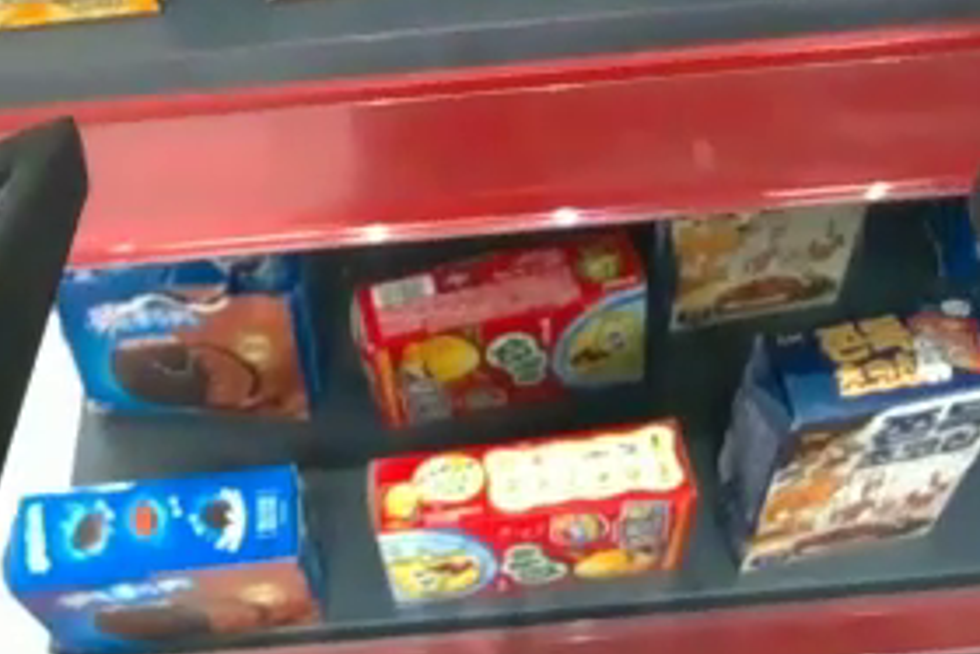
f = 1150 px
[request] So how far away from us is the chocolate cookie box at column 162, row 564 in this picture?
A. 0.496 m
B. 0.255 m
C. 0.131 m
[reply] A. 0.496 m
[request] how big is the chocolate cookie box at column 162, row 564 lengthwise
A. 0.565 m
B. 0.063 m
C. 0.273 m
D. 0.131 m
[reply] D. 0.131 m
